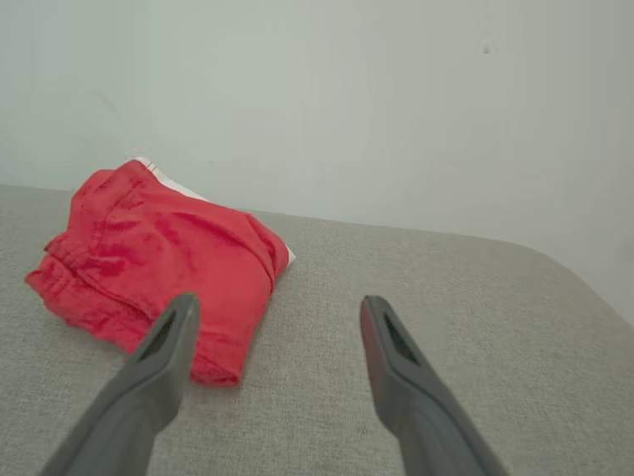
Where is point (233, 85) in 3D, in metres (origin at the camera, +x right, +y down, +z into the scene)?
(-0.122, -0.221, 0.592)

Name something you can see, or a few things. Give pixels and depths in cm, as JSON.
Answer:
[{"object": "folded garment", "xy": [161, 264], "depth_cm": 23.5}]

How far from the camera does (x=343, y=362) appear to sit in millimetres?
259

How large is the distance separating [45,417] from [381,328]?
19.3cm

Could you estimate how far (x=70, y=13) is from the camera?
54.2 cm

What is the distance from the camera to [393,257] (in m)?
0.39

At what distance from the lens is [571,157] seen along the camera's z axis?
0.66 m

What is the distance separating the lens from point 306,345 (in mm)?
264

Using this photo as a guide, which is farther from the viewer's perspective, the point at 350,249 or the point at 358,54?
the point at 358,54

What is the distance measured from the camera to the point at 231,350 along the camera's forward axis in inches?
8.35

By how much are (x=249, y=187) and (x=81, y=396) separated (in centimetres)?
48.8

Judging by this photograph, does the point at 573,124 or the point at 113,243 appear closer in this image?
the point at 113,243

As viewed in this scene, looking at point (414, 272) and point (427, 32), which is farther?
point (427, 32)

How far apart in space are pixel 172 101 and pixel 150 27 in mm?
102

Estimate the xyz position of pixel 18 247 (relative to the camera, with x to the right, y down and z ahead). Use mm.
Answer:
(-240, 8, 309)

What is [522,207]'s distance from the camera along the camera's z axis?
0.69m

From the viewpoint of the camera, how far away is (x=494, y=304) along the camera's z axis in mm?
352

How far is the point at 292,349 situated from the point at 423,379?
0.19 meters
